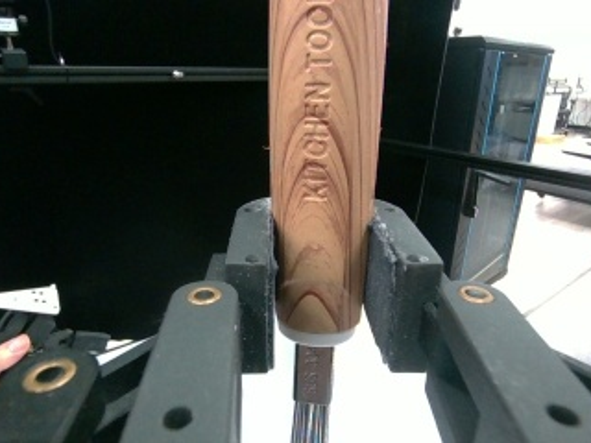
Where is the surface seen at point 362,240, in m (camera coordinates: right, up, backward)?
(0.016, -0.005, -0.094)

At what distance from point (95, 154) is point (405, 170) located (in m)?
1.013

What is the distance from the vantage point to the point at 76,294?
1081 mm

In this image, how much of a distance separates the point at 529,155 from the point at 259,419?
193.2 cm

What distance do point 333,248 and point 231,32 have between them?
1221mm

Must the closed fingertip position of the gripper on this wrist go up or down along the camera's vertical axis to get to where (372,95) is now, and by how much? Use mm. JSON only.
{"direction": "up", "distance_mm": 33}

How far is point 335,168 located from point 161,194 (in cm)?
113.4

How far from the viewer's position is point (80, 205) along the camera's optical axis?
1.030m

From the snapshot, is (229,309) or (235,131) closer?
(229,309)

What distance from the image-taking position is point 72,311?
1086 mm

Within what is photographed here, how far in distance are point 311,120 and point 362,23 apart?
22mm

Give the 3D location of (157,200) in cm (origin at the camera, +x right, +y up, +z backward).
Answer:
(-39.3, 6.1, -114.5)

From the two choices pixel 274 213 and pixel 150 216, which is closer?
pixel 274 213

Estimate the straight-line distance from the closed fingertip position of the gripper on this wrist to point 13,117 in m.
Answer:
1.045

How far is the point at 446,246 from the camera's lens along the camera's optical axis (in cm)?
160.1

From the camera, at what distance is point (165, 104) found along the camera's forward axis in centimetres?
108.8

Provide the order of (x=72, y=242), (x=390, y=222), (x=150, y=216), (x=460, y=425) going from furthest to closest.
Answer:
(x=150, y=216), (x=72, y=242), (x=390, y=222), (x=460, y=425)

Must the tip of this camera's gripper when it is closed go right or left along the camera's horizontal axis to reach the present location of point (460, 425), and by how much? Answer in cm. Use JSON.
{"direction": "right", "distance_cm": 1.8}

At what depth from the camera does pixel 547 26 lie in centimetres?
462.3

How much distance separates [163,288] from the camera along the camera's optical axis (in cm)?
122.2

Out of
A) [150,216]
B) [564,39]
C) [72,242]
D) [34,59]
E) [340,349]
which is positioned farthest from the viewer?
[564,39]

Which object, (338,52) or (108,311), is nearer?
(338,52)

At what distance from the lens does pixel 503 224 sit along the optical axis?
196.6 centimetres

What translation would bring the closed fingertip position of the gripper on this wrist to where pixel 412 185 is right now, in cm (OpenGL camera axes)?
(42.0, 13.8, -135.3)

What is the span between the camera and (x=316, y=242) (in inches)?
3.58

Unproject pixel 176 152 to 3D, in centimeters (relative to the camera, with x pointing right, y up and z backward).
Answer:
(-34.0, 19.8, -114.3)

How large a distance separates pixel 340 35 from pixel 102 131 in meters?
1.077
